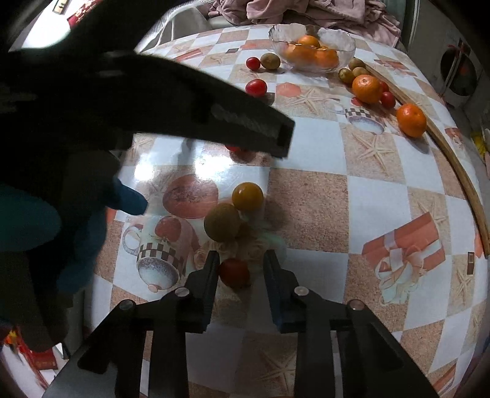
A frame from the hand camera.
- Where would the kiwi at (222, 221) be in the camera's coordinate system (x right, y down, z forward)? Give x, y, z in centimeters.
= [-1.2, 0.8, 12.1]
